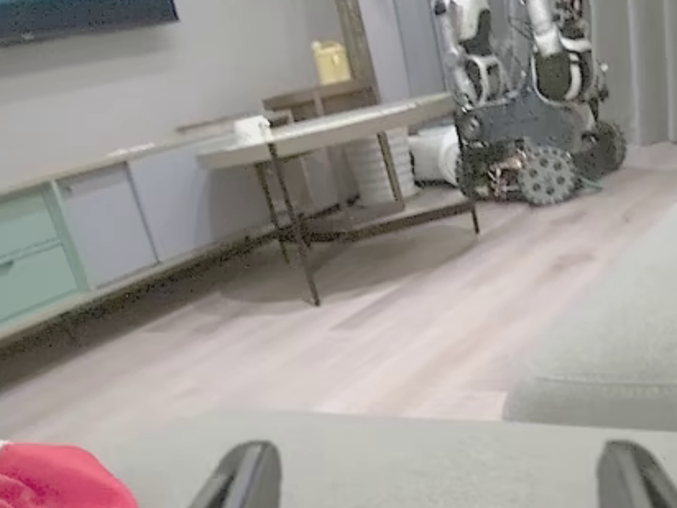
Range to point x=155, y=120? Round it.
It's roughly 121 in from the lens.

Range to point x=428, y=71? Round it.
It's roughly 164 in from the lens.

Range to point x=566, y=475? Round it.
It's roughly 15 in from the lens.

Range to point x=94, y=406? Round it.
It's roughly 76 in from the lens.

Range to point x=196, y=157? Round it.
It's roughly 99 in from the lens.

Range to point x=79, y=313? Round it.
It's roughly 113 in from the lens.

